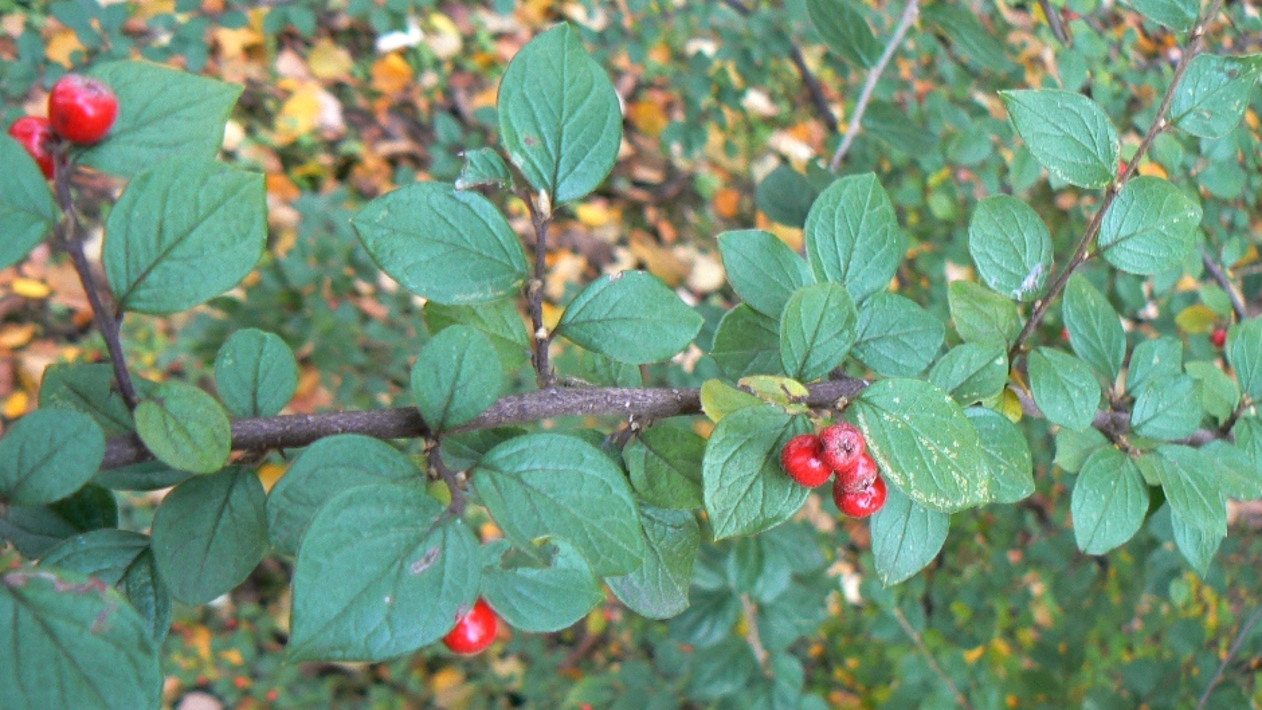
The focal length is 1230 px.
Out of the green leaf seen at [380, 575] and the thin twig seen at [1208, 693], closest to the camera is the green leaf.
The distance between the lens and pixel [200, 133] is 17.6 cm.
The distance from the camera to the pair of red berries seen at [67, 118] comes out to 16.6 cm.
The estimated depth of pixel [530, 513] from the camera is 18.1 cm.
